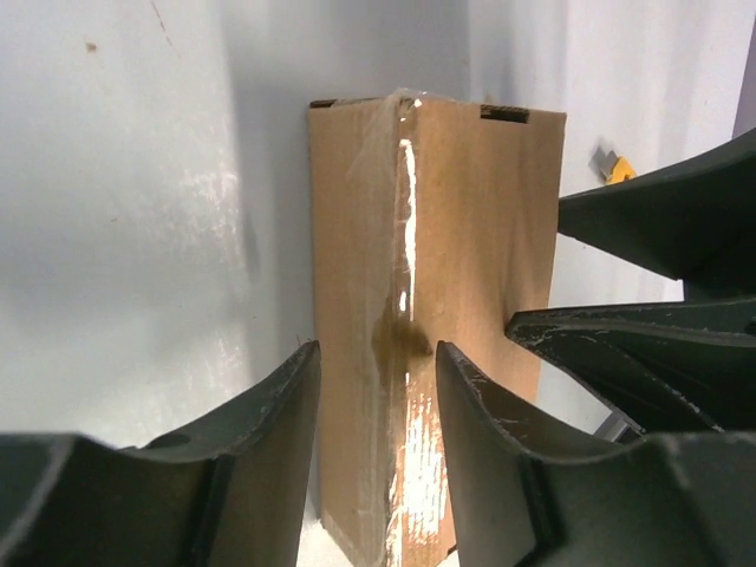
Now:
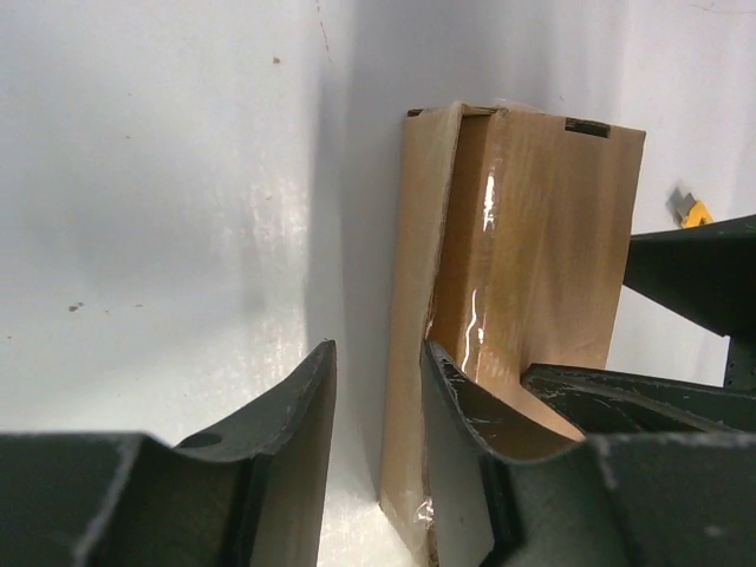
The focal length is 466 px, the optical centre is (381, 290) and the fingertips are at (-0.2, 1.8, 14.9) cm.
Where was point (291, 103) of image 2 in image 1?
[124, 100]
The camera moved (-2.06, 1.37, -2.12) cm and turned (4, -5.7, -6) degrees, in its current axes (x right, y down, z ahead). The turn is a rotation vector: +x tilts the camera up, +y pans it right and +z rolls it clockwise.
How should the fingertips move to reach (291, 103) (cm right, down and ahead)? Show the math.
In image 1: (124, 100)
Lens distortion: small
With the camera's turn undone = (124, 100) rotated by (-4, 5.7, 6) degrees = (205, 123)
Parallax in x = 205 − 291 = -86 px
Pixels from centre = 205 − 381 = -176 px
Depth = (focal length × move right − pixels from centre × move ahead) ÷ parallax = (466 × (-2.06) − (-176) × (-2.12)) ÷ (-86) = (-959.96 − 373.12) ÷ (-86) = -1333.08 ÷ (-86) = 15.5 cm
Right of the camera = (x − centre x) × depth ÷ focal length = (291 − 381) × 15.5 ÷ 466 = -3.0 cm
Down from the camera = (y − centre y) × depth ÷ focal length = (103 − 290) × 15.5 ÷ 466 = -6.2 cm
From the fingertips = (right, down, depth) − fingertips = (-3.0, -6.2, 15.5) − (-0.2, 1.8, 14.9) = (-2.8, -8.0, 0.6) cm
Would the fingertips close on that exact spot? no
